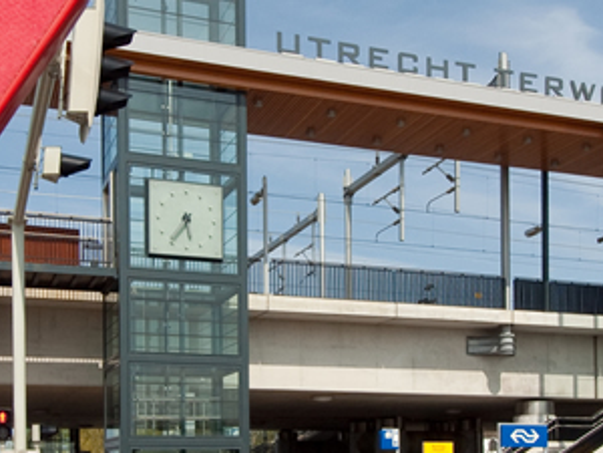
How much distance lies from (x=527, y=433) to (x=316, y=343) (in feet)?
15.3

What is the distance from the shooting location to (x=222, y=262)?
22423mm

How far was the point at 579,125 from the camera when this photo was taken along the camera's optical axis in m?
25.6

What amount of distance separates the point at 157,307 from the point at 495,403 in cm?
1044

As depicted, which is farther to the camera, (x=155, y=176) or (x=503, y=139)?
(x=503, y=139)

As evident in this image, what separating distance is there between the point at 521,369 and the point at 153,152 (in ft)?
31.8

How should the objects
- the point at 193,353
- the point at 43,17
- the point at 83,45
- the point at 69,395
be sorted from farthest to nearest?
the point at 69,395 > the point at 193,353 > the point at 83,45 > the point at 43,17

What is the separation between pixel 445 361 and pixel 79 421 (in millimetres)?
12498

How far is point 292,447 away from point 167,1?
962 inches

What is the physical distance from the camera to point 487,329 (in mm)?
26687

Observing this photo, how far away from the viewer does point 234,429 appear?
2196 centimetres

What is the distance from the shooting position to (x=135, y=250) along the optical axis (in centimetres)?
2189

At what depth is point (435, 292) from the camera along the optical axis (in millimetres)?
26956

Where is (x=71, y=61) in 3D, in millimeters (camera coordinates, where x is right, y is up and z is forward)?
(-1449, 1037, 8101)

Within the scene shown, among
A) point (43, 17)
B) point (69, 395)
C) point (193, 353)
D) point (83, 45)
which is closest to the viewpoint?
point (43, 17)

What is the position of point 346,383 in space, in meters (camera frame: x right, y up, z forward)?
(0.90, -3.11, 25.61)

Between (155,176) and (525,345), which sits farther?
(525,345)

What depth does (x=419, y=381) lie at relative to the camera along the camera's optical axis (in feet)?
85.9

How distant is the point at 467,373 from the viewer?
87.2 ft

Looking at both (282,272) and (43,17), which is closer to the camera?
(43,17)

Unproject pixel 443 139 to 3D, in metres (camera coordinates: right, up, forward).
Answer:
(2.89, 1.76, 26.30)

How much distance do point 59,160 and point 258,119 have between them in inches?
491

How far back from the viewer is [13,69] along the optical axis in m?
5.61
